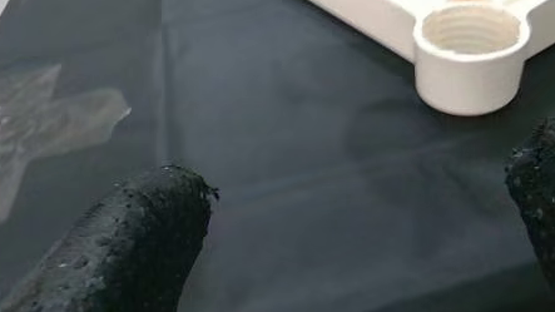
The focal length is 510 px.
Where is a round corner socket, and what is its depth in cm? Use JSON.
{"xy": [470, 43], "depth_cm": 26.8}
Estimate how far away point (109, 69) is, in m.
0.34
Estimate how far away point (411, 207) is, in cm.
21.5
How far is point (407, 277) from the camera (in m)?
0.19
